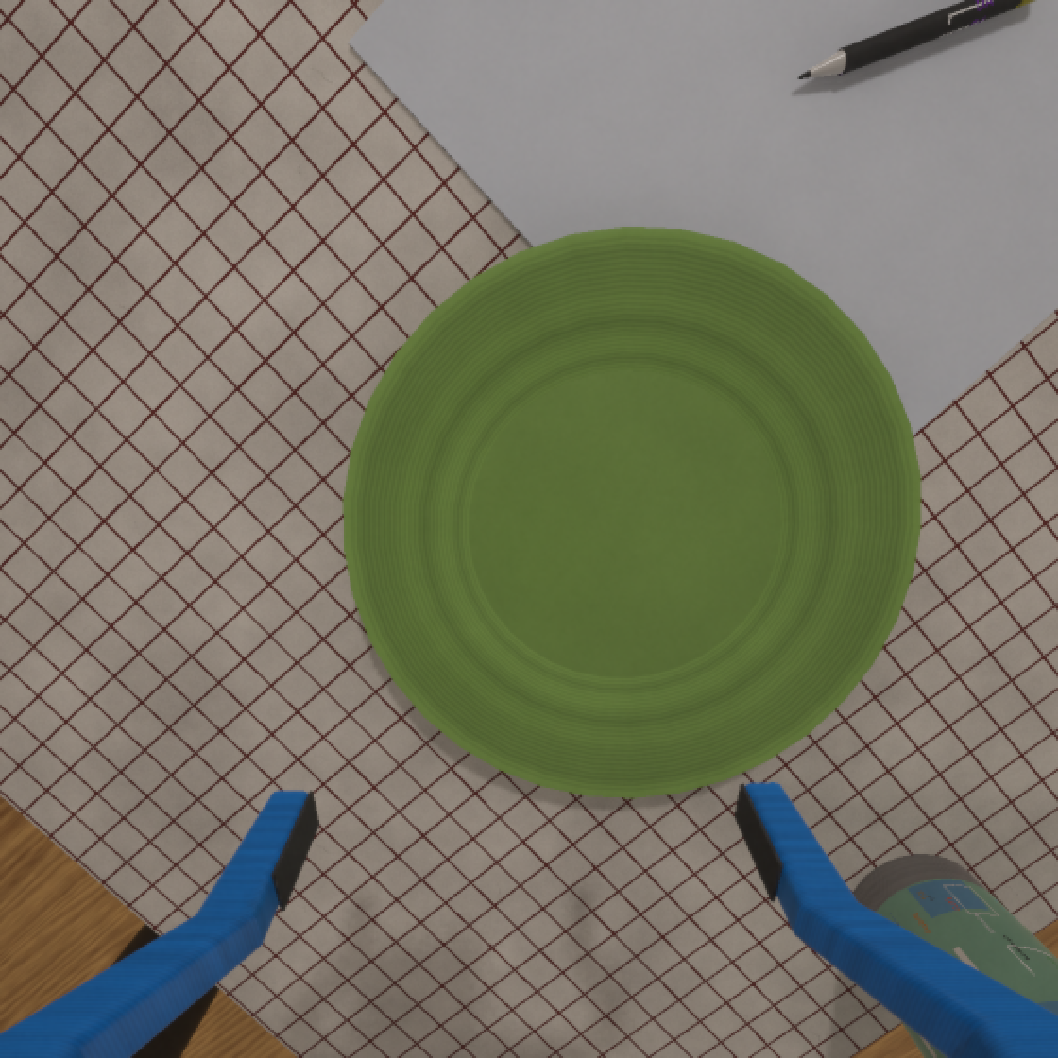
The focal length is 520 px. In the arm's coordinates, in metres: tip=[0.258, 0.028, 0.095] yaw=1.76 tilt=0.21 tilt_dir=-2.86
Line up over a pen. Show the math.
Pen: at (911, 34)
Spot straight below the gripper: (530, 611)
Error right in the picture ≈ 0.146 m
Error up in the picture ≈ 0.227 m
Picture right, in the arm's axes = (cos(yaw), sin(yaw)) = (cos(1.76), sin(1.76)) = (-0.188, 0.982)
Picture up, in the arm's axes = (-sin(yaw), cos(yaw)) = (-0.982, -0.188)
Move = error right × picture right + error up × picture up = 0.146 × (-0.188, 0.982) + 0.227 × (-0.982, -0.188) = (-0.250, 0.101) m
Goal = tip + move = (0.258, 0.028) + (-0.250, 0.101) = (0.008, 0.129) m
Distance to move = √((-0.250)² + 0.101²) = 0.270 m
Lined up already (within 0.02 m)? 0.270 ≥ 0.02, so no
